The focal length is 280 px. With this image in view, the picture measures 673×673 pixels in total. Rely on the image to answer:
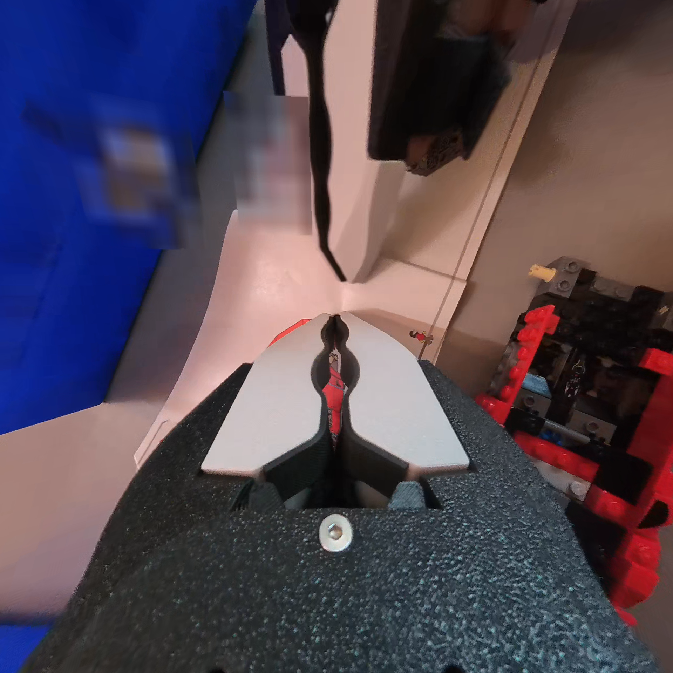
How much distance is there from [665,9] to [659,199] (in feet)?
0.274

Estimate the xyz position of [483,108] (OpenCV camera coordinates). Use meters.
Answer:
(0.044, -0.069, 0.085)

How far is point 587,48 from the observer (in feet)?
0.420

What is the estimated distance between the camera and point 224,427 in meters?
0.074

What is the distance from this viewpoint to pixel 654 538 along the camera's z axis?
0.095 metres

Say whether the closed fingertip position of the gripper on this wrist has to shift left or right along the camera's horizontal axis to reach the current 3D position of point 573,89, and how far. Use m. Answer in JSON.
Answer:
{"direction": "right", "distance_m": 0.108}

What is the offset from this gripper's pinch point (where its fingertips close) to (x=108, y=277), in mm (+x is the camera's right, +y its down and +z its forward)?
(-118, -22, 2)

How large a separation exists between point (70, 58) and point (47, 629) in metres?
0.292

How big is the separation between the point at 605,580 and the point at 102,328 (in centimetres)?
24.5

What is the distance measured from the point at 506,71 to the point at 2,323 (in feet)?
0.638

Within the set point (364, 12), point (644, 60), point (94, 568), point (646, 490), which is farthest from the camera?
point (644, 60)

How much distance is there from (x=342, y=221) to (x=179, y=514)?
0.100m

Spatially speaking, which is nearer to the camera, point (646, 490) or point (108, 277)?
point (646, 490)

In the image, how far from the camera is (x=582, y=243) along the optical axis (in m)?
0.125

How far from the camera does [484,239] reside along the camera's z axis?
134 mm

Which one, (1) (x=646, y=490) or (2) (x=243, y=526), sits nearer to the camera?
(2) (x=243, y=526)

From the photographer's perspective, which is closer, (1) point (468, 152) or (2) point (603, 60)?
(1) point (468, 152)

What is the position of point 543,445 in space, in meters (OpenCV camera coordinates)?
(0.081, 0.043, 0.111)

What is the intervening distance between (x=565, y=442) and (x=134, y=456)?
0.735 feet

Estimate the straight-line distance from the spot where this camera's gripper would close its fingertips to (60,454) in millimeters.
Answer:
203

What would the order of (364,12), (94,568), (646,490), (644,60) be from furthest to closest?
(644,60) > (646,490) > (364,12) > (94,568)

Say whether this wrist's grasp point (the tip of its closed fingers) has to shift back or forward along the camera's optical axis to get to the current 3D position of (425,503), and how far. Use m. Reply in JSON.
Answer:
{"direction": "back", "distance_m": 0.086}

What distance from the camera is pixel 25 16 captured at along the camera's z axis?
8.5 centimetres

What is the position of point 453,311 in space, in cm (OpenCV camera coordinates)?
(5.6, -1.2, 13.6)

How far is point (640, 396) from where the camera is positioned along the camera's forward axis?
0.375ft

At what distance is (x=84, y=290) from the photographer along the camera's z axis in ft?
0.452

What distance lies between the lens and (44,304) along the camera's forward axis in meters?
0.124
